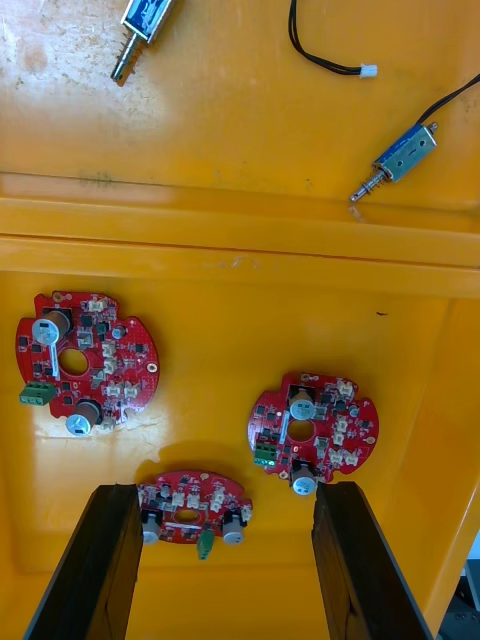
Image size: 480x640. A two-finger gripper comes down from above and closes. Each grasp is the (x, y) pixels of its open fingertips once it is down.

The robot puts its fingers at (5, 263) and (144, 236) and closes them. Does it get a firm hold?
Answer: No

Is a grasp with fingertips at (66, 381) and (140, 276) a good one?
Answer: No

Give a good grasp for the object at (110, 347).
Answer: [[18, 378], [159, 402]]

